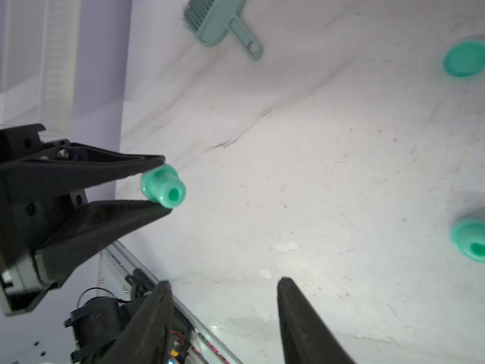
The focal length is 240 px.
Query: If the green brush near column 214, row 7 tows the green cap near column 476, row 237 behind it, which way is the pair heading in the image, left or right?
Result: left
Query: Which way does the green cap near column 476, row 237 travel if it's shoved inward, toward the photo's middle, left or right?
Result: left
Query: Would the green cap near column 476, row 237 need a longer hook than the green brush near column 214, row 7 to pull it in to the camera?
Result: no
